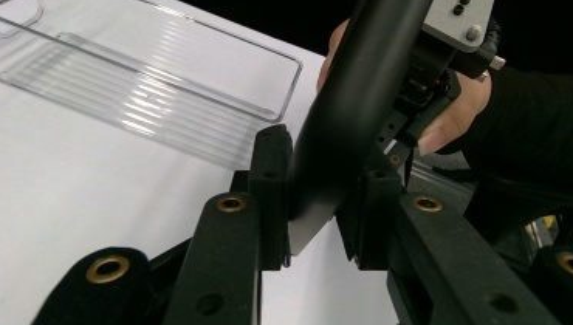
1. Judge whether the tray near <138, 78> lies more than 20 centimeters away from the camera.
Yes
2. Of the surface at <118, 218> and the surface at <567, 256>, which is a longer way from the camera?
The surface at <118, 218>
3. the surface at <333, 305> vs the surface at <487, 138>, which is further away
The surface at <487, 138>
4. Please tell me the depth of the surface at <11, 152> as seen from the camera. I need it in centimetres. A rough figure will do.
26 centimeters
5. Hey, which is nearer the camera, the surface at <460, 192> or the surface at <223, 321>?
The surface at <223, 321>
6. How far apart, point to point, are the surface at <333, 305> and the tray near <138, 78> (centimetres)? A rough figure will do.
29 centimeters
